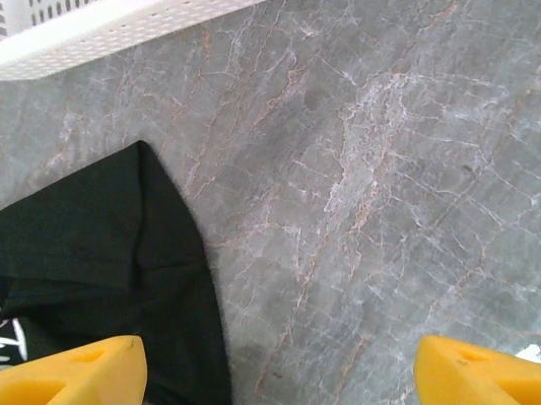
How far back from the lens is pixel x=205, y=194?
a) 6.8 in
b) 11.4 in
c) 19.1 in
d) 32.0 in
b) 11.4 in
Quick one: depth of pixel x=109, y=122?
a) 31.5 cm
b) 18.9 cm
a) 31.5 cm
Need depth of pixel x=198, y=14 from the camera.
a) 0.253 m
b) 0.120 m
a) 0.253 m
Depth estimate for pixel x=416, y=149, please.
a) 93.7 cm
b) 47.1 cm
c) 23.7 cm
c) 23.7 cm
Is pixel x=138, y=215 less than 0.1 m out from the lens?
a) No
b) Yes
a) No
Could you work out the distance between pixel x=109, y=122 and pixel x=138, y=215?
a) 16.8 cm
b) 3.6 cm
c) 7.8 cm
c) 7.8 cm
